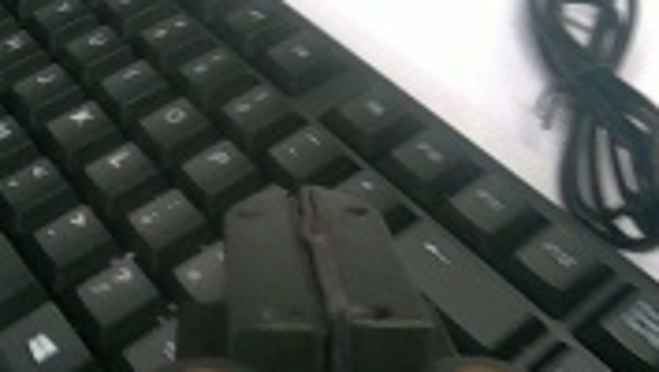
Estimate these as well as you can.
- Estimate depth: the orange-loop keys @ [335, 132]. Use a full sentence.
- I don't see the orange-loop keys anywhere in the frame.
- In this picture, how far from the camera is the keys @ [50, 83]? Tell me briefly.
- That's 206 millimeters.
- distance from pixel [508, 191] to pixel [128, 318]? Tell me briefly.
- 89 millimeters
